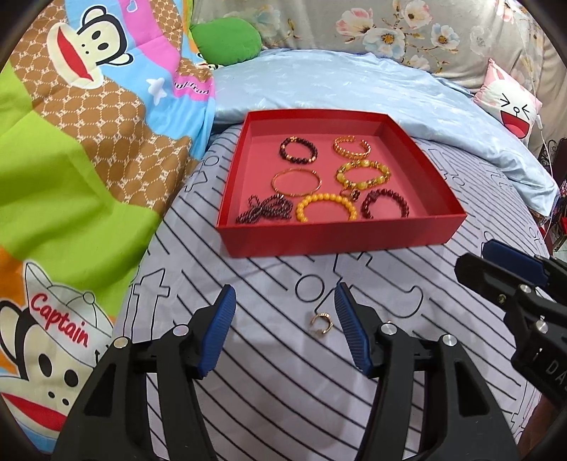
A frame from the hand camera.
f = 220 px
[request] What distance is the light blue duvet at 354,85 from the camera at?
A. 0.247 m
B. 0.455 m
[reply] B.
[request] Check if the red tray at 340,238 is closer to camera than the spot at pixel 461,148.
A. No
B. Yes
[reply] B.
[request] Which one's further back, the spot at pixel 295,93 or the spot at pixel 200,396?
A. the spot at pixel 295,93
B. the spot at pixel 200,396
[reply] A.
[request] camera to the spot at pixel 346,351 distance pls
A. 0.572 m
B. 0.151 m
C. 1.112 m
D. 0.294 m
[reply] B.
